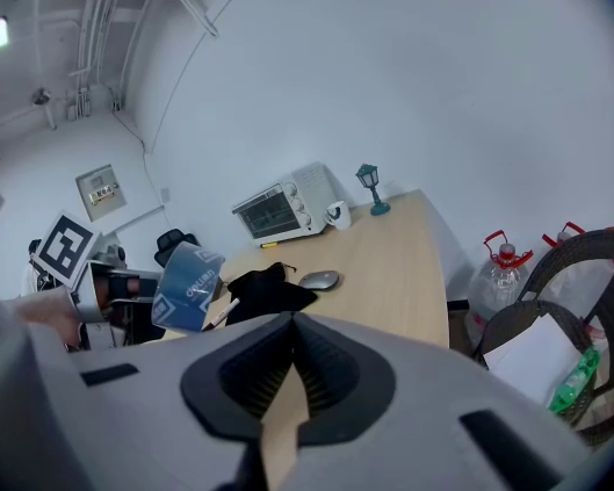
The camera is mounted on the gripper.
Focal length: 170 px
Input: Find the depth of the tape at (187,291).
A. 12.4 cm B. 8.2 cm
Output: A. 12.4 cm
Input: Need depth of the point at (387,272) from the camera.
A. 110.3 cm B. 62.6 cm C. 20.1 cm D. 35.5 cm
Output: D. 35.5 cm
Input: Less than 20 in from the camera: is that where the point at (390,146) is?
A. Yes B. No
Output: B. No
